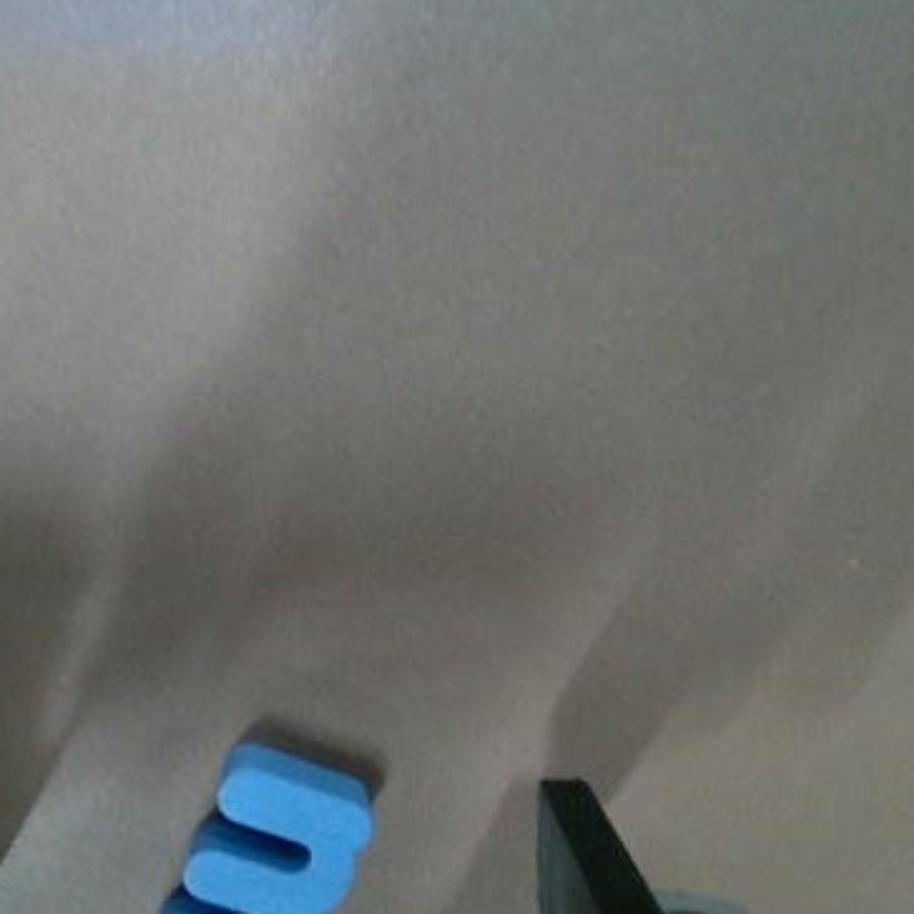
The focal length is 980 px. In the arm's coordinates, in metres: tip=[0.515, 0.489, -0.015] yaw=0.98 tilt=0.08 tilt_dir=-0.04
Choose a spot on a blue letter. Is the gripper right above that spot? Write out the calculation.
Blue letter: at (267, 872)
Spot straight below the gripper: (252, 797)
Error right in the picture: about 0.002 m
Error up in the picture: about -0.001 m
Picture right, in the arm's axes = (cos(yaw), sin(yaw)) = (cos(0.98), sin(0.98)) = (0.557, 0.830)
Picture up, in the arm's axes = (-sin(yaw), cos(yaw)) = (-0.830, 0.557)
Move = error right * picture right + error up * picture up = 0.002 * (0.557, 0.830) + (-0.001) * (-0.830, 0.557) = (0.002, 0.001) m
Goal = tip + move = (0.515, 0.489) + (0.002, 0.001) = (0.517, 0.490) m
Distance to move = sqrt(0.002^2 + 0.001^2) = 0.002 m
Lined up (within 0.02 m)? 0.002 < 0.02, so yes
